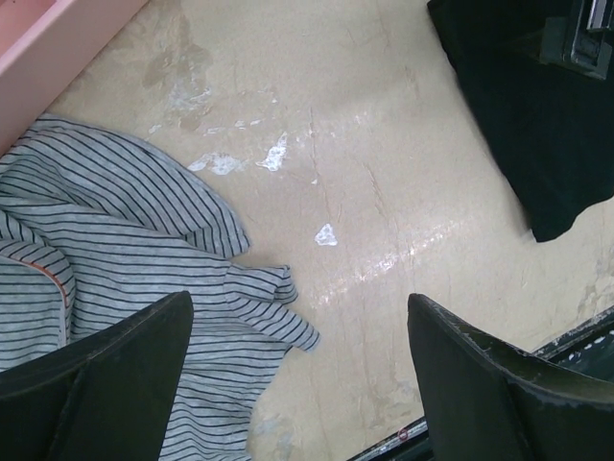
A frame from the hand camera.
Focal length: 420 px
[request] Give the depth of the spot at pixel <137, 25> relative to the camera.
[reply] Roughly 274 mm.
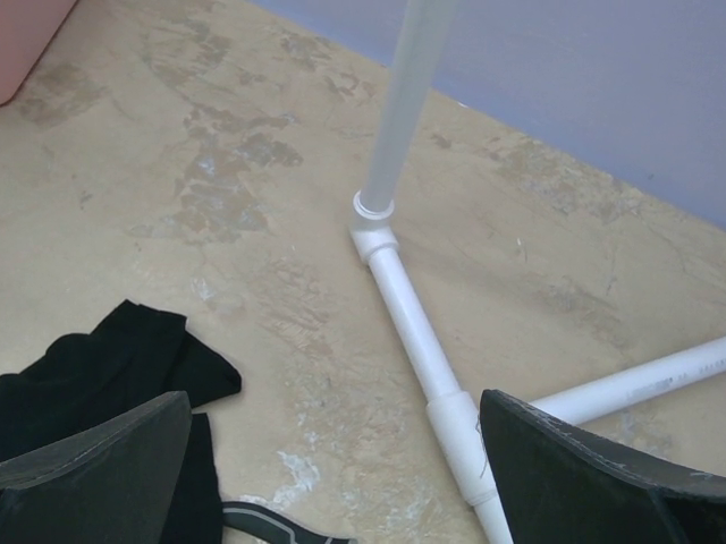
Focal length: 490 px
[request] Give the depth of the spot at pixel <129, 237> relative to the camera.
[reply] Roughly 404 mm.
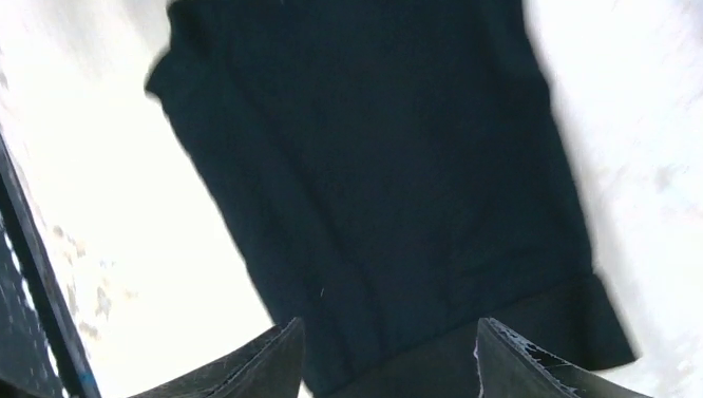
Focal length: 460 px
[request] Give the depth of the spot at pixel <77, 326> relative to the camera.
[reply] Roughly 308 mm.
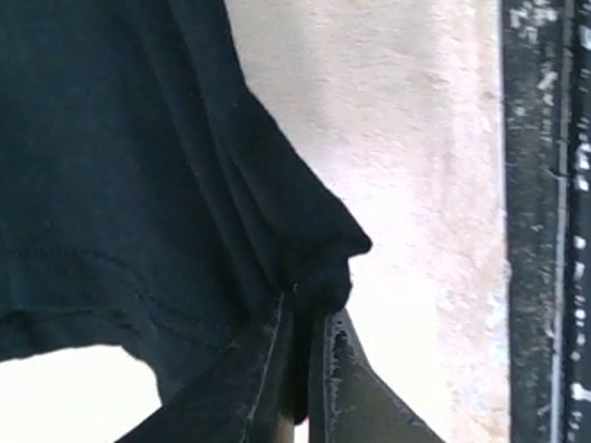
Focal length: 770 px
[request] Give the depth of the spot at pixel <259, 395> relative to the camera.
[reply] Roughly 97 mm.
